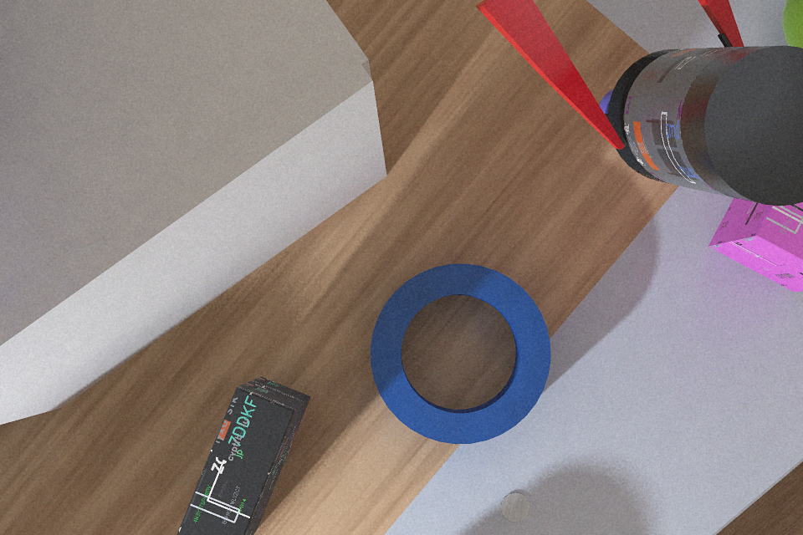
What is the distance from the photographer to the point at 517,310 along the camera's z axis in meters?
1.213

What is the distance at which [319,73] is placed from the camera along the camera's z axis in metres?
0.743

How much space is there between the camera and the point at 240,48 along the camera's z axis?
744mm

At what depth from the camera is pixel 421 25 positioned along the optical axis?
4.154 feet

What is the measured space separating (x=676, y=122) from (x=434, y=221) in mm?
342

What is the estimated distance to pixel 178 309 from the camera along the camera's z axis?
1.149 m

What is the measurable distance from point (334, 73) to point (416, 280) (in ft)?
1.575

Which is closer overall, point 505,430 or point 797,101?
point 797,101

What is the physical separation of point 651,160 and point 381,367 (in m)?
0.272

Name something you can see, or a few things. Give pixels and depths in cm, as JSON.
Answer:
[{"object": "box", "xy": [245, 460], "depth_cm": 107.6}]

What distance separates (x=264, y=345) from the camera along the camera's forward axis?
1261 mm

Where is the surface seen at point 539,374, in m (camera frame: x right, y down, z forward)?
(0.088, 0.068, 1.212)

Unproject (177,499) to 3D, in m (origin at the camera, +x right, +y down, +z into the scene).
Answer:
(-0.148, 0.154, 1.259)

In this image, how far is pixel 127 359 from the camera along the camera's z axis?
1.246m

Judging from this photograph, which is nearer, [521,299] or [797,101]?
[797,101]

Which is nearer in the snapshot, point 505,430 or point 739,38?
point 739,38

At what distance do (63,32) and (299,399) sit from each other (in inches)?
18.83

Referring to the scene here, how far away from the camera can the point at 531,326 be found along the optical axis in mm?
1213
